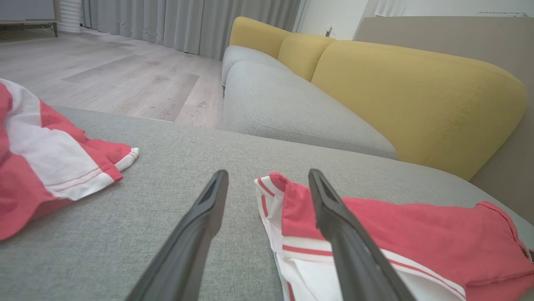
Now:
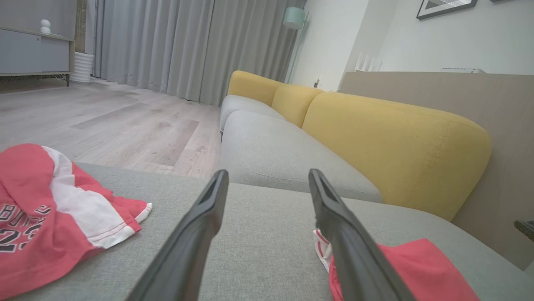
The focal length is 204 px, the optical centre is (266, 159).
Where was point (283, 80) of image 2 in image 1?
[290, 29]
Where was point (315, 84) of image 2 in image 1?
[327, 33]
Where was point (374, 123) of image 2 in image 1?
[396, 74]
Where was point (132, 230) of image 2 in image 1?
[109, 179]
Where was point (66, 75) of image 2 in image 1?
[54, 24]
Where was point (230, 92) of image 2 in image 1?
[232, 42]
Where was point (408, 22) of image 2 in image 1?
out of view
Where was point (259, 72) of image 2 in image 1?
[264, 19]
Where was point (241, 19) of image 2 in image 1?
out of view
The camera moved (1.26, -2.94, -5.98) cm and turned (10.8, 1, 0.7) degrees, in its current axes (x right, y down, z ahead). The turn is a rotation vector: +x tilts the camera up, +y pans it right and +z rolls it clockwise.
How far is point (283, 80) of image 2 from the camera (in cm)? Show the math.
In image 1: (290, 29)
Lens distortion: small
Without the rotation = (290, 29) rotated by (-10.8, -1, -0.7) degrees = (283, 78)
Parallax in y = 78 - 80 = -2 px, too small to triangulate
Depth by eye ≈ 361.1 cm
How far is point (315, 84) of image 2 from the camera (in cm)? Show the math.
In image 1: (327, 33)
Lens distortion: small
Without the rotation = (327, 33) rotated by (-10.8, -1, -0.7) degrees = (317, 81)
Parallax in y = 81 - 84 = -3 px, too small to triangulate
Depth by eye ≈ 232.7 cm
